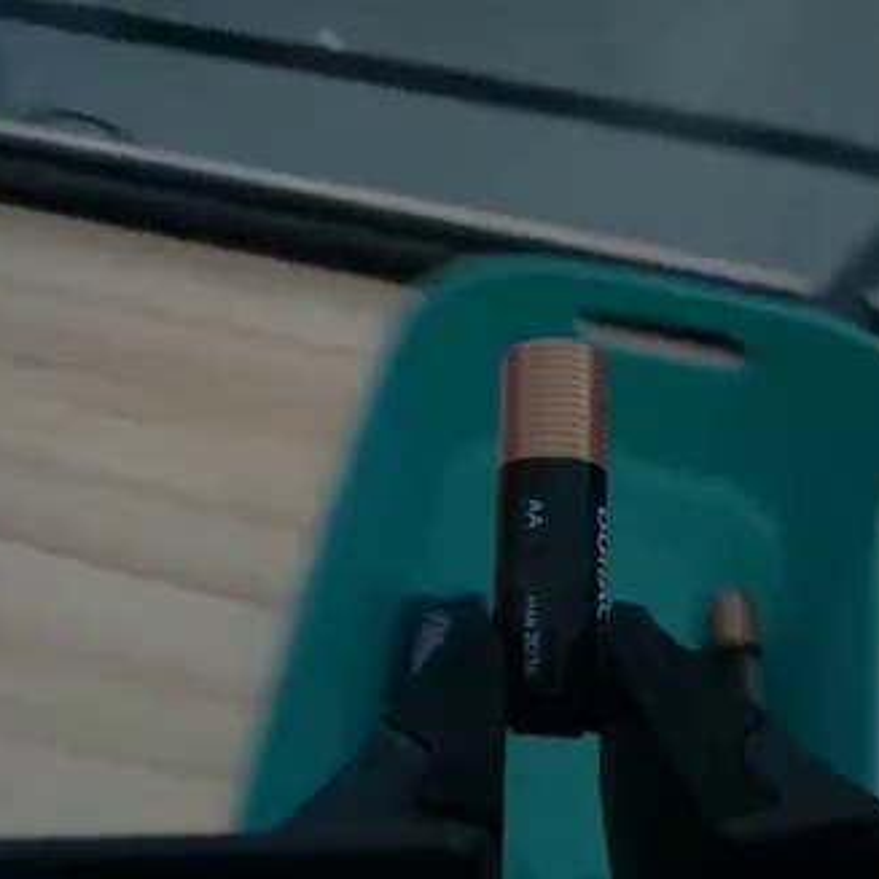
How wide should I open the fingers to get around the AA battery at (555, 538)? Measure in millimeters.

14 mm

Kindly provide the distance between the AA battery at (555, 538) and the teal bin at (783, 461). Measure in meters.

0.189 m

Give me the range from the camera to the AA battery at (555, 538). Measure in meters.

0.104 m

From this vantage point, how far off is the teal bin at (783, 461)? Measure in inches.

10.6 in

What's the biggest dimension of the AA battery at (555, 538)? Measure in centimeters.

4.8 cm

